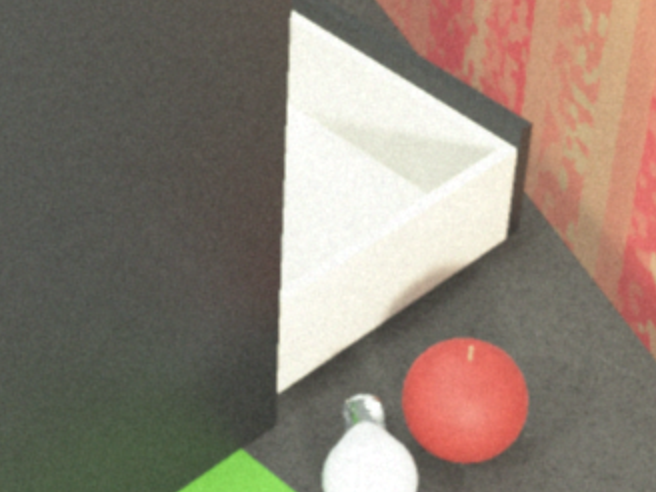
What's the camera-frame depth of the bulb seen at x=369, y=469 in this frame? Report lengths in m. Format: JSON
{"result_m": 1.24}
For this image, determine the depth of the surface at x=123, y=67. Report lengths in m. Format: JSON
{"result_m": 1.04}
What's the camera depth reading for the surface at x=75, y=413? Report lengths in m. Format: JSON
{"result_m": 1.17}
